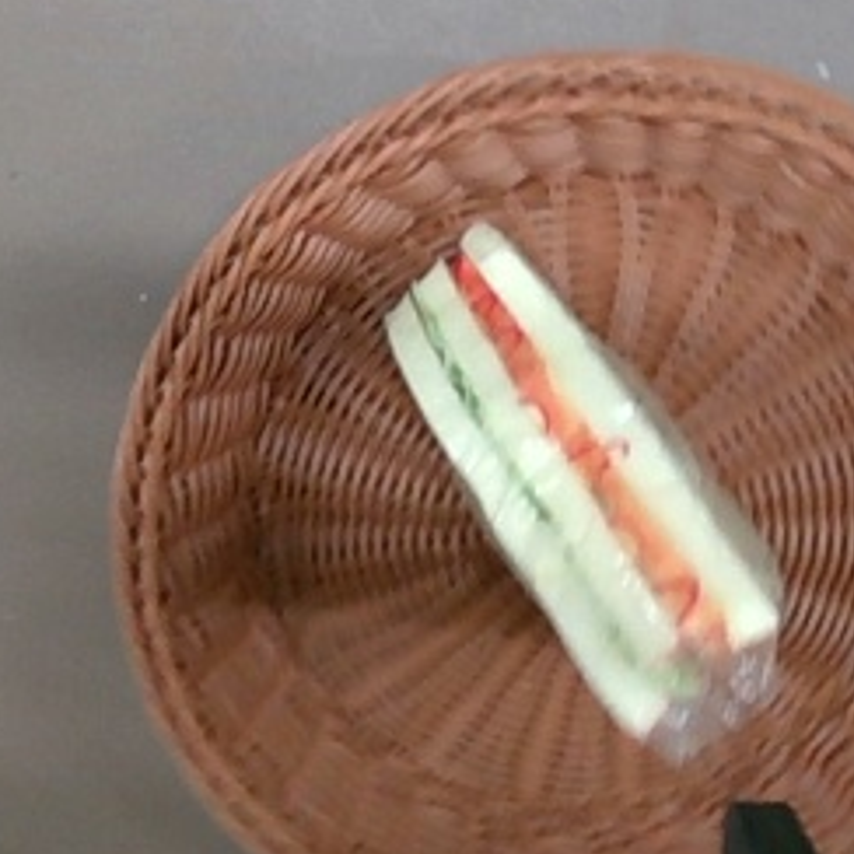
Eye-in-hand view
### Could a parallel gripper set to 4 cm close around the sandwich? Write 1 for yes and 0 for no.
0

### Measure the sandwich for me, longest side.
~15.6 cm.

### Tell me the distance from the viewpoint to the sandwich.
~35.2 cm.

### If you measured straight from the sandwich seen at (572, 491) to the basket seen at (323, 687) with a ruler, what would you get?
~14.9 cm.

